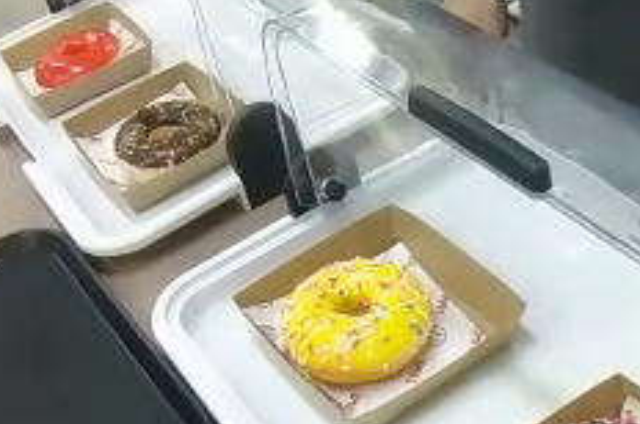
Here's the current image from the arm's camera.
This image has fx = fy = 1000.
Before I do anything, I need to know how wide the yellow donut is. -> 9 cm.
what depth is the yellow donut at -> 60 cm.
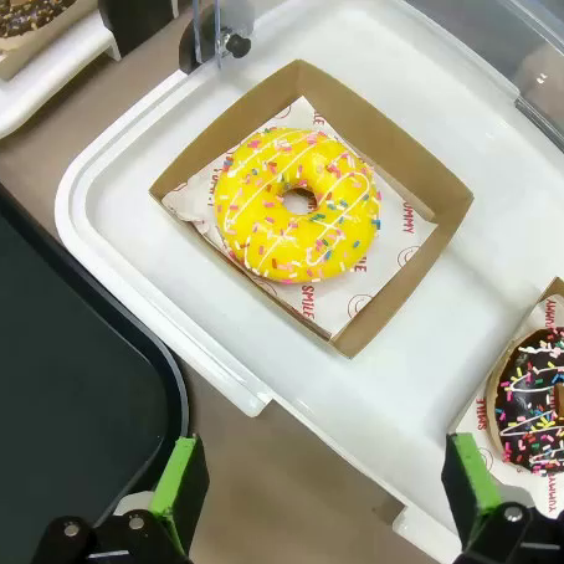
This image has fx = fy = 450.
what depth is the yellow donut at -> 22 cm.
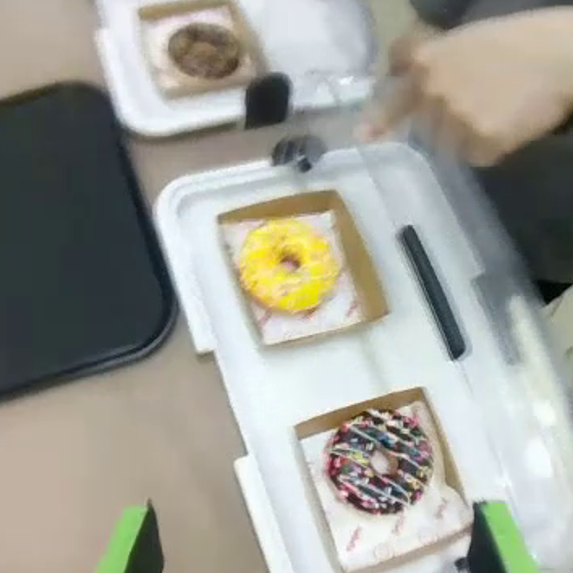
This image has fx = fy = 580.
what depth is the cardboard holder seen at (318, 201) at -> 58 cm.
